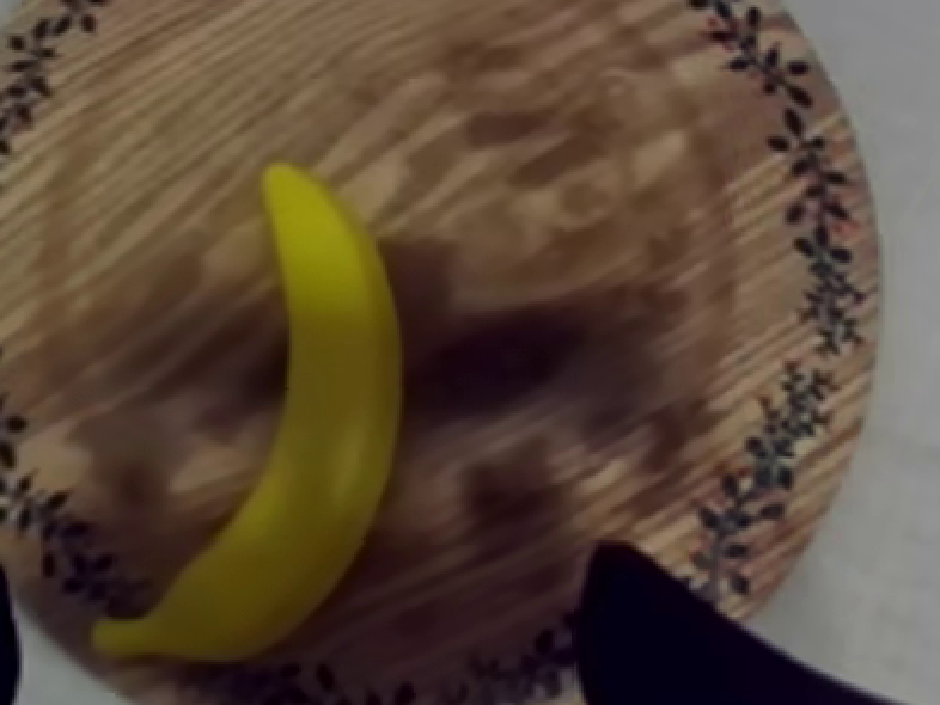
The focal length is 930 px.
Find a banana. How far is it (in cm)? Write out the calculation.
Location: (304, 443)
Endpoints: (201, 660), (362, 230)
Size in pixels = √((362 - 201)² + (660 - 230)²) = 459 px
True size ≈ 12.1 cm
Depth = focal length × true size / size in pixels = 930 × 12.1 / 459 = 24.5 cm
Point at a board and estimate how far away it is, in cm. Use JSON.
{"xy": [582, 216], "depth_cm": 26.5}
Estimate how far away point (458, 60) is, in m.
0.276
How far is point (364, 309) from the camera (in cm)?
23.8
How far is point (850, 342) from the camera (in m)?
0.242
